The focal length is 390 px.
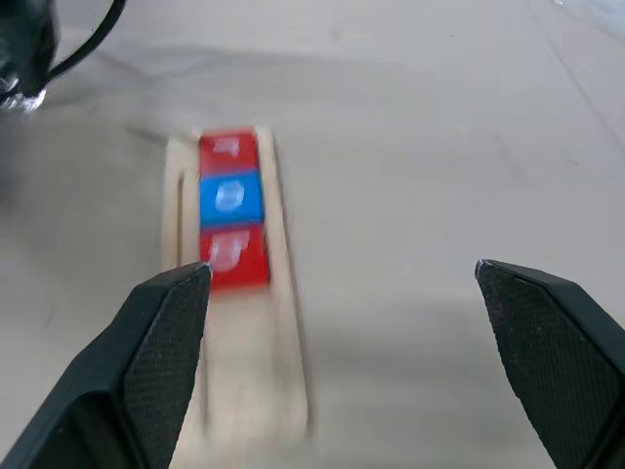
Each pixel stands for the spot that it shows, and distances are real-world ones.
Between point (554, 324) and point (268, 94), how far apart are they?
8.69 inches

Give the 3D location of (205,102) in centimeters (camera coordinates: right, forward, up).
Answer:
(-6.5, 24.4, 8.4)

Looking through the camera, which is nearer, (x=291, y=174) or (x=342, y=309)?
(x=342, y=309)

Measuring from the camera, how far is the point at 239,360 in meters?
0.166

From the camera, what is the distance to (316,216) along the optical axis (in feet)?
0.673

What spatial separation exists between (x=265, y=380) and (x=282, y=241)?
0.218 feet

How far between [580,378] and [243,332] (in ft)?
0.433

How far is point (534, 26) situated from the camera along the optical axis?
311 millimetres

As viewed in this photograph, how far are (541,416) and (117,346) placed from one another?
0.079 m

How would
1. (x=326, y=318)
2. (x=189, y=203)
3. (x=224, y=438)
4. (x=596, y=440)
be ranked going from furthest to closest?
1. (x=189, y=203)
2. (x=326, y=318)
3. (x=224, y=438)
4. (x=596, y=440)

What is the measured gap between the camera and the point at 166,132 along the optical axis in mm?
231

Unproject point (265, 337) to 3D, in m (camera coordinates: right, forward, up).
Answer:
(-0.019, 0.171, -0.046)

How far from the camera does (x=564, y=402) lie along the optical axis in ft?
0.225

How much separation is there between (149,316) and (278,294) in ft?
0.382

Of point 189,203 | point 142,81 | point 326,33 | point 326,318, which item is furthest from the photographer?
point 326,33

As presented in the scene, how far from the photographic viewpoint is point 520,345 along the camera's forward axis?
82mm

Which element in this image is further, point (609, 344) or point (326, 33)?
point (326, 33)

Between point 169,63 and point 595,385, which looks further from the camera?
point 169,63

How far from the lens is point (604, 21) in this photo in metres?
0.319

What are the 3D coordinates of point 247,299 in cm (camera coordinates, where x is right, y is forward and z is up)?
(-2.8, 18.0, -3.0)

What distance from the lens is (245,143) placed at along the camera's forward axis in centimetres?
21.6

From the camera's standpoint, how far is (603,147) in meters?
0.243

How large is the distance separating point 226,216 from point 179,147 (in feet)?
0.209
